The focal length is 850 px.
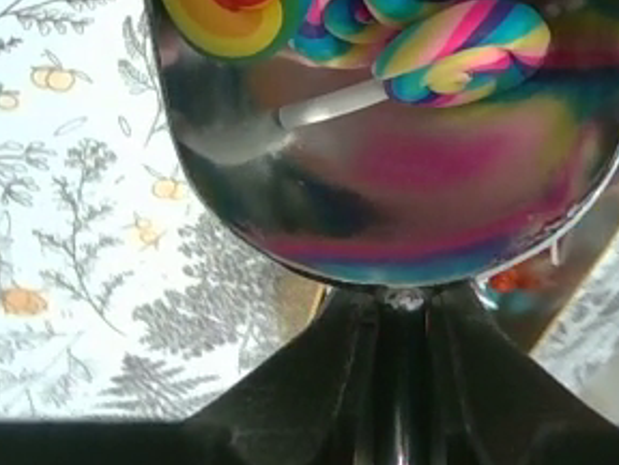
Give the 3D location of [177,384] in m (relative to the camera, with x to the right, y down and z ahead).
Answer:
(-0.067, 0.078, 0.460)

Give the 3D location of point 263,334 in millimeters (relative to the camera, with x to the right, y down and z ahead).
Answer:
(-22, 51, 437)

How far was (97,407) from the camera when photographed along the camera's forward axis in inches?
18.36

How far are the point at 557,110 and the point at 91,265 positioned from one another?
299mm

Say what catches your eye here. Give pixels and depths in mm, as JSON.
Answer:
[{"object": "shiny metal scoop", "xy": [390, 196], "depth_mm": 106}]

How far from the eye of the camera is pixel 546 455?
34 millimetres

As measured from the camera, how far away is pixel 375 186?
0.347ft

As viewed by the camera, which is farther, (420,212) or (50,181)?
(50,181)

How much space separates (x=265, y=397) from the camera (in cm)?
8.4

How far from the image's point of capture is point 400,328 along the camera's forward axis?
0.11m

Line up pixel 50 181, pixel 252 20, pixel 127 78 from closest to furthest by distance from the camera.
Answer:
pixel 252 20 < pixel 127 78 < pixel 50 181

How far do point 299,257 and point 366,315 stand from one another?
0.037 feet

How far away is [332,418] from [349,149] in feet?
0.13

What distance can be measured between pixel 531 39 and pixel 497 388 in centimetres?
4.2

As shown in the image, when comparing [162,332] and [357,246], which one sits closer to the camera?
[357,246]

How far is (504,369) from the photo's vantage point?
89mm

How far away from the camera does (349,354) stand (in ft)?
0.31

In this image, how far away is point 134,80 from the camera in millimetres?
300
